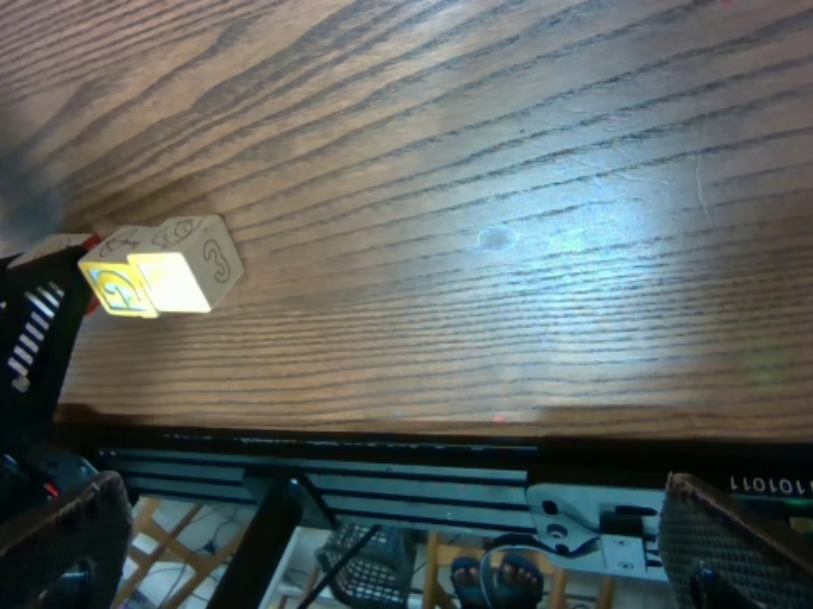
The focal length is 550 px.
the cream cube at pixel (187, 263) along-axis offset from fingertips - 0.128 meters
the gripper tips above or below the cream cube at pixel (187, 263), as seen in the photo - below
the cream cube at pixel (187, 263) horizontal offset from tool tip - left 0.080 meters
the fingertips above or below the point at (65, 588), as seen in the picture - above
